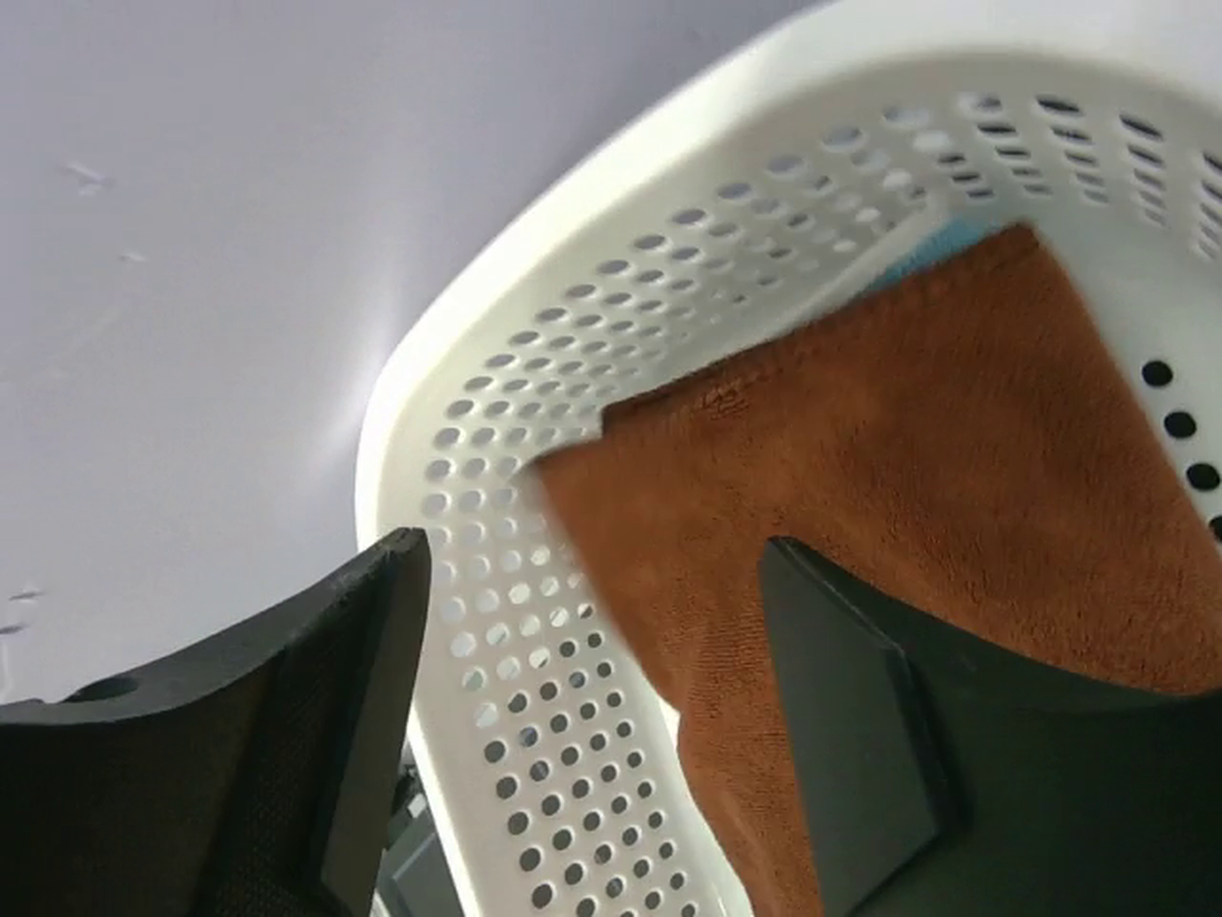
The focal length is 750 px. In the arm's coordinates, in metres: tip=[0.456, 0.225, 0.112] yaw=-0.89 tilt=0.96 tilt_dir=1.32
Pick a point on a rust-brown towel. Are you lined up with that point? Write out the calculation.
Rust-brown towel: at (948, 434)
Spot straight below the gripper: (757, 502)
Error right in the picture ≈ 0.045 m
Error up in the picture ≈ 0.021 m
Picture right, in the arm's axes = (cos(yaw), sin(yaw)) = (cos(-0.89), sin(-0.89)) = (0.629, -0.777)
Picture up, in the arm's axes = (-sin(yaw), cos(yaw)) = (0.777, 0.629)
Move = error right × picture right + error up × picture up = 0.045 × (0.629, -0.777) + 0.021 × (0.777, 0.629) = (0.045, -0.022) m
New position = tip + move = (0.456, 0.225) + (0.045, -0.022) = (0.501, 0.203) m
Length of the move = √(0.045² + (-0.022)²) = 0.050 m
Lined up (within 0.02 m)? 0.050 ≥ 0.02, so no
